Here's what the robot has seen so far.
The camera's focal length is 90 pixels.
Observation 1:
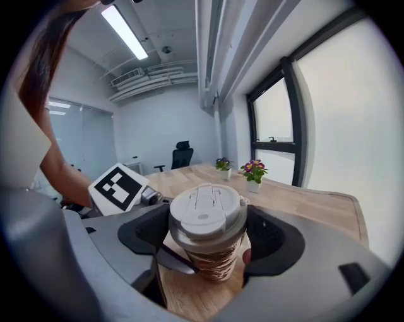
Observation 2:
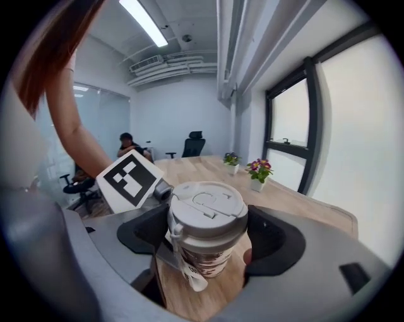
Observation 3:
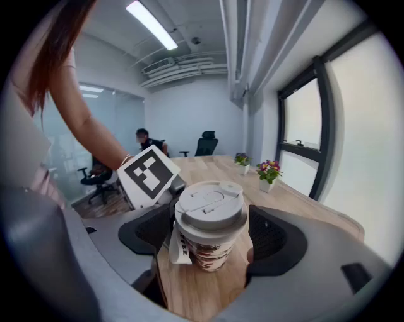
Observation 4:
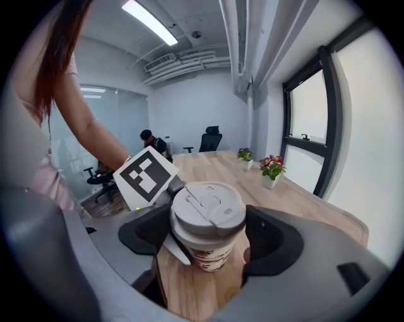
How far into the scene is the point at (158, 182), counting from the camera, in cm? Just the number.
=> 12
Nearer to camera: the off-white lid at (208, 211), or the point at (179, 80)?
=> off-white lid at (208, 211)
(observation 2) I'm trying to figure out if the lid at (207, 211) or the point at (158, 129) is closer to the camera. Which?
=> lid at (207, 211)
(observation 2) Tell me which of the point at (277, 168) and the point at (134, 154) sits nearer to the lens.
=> point at (134, 154)
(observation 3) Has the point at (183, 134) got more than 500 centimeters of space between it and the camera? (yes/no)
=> No.
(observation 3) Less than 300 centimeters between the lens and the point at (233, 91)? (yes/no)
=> Yes.
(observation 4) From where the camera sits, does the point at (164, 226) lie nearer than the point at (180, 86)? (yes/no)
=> Yes.
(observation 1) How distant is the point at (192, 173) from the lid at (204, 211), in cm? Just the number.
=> 82
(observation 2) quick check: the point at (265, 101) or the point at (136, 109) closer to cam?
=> point at (265, 101)
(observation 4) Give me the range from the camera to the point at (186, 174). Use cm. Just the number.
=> 61
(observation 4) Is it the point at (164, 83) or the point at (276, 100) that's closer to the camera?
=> point at (276, 100)
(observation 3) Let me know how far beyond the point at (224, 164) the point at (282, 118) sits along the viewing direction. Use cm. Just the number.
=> 28
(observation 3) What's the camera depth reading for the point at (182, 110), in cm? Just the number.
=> 262
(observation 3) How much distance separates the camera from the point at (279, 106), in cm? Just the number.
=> 117
